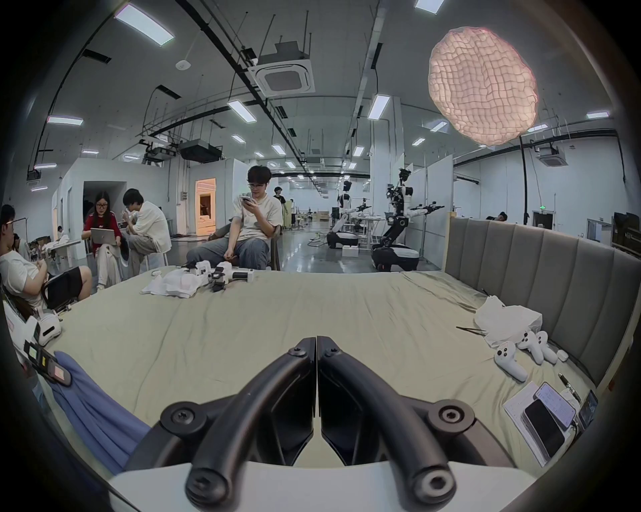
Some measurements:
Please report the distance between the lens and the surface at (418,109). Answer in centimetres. I'd estimate 491.6 cm.
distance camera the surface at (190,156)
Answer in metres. The camera is 5.432 m from the surface at (190,156).
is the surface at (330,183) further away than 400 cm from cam yes
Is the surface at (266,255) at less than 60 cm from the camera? no
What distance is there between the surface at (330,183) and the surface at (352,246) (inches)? It comes to 192.7 in.
